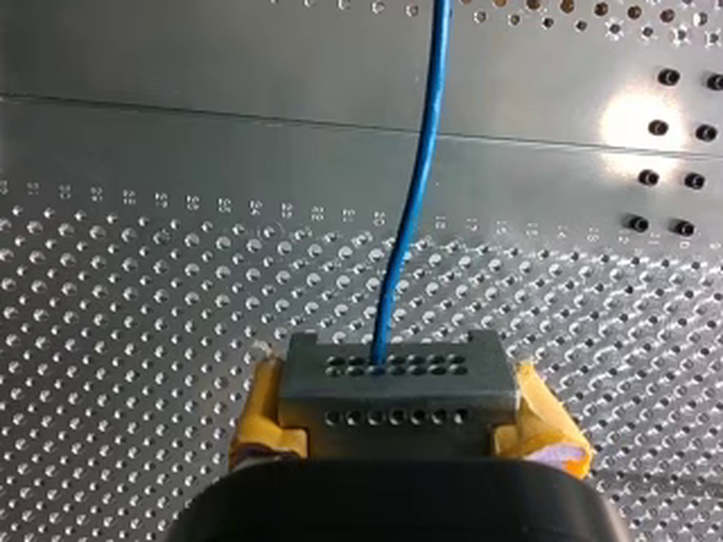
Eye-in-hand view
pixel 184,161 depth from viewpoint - 43 cm.
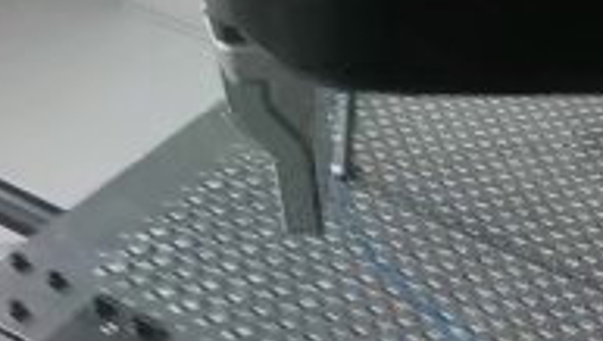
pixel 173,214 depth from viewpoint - 67 cm.
